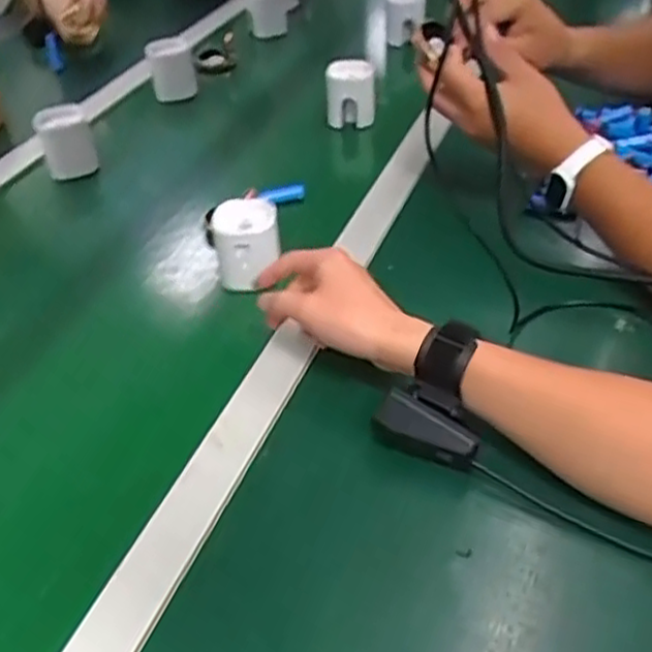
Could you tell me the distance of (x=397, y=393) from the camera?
0.511 meters

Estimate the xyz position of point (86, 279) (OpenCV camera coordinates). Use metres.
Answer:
(-0.315, -0.061, 0.984)

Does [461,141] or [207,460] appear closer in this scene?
[207,460]

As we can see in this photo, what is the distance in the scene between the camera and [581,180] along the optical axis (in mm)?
651

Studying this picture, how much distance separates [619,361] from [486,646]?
0.288 meters

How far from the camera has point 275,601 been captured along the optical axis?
0.453 meters

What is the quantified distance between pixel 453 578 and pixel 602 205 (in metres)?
0.369

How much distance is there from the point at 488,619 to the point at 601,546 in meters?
0.087

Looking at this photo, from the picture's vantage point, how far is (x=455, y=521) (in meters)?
0.488

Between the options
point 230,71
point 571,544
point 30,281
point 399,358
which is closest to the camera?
point 571,544

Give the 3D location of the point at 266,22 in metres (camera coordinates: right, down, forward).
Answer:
(-0.101, -0.513, 1.265)

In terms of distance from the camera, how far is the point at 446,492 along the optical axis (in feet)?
1.663

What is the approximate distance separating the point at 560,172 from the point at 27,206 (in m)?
0.629

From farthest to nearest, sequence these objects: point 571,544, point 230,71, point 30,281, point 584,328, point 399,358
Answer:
point 230,71, point 30,281, point 584,328, point 399,358, point 571,544

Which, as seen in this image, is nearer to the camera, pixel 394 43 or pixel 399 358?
pixel 399 358

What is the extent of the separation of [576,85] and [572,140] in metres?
0.205

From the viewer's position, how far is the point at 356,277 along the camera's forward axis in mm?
552

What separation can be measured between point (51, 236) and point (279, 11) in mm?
618

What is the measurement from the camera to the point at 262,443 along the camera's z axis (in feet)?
1.769

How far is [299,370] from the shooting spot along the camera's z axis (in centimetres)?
58.5

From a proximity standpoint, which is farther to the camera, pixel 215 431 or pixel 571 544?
pixel 215 431

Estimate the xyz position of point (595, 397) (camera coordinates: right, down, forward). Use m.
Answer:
(0.169, 0.045, 0.474)

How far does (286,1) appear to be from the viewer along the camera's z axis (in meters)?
1.310
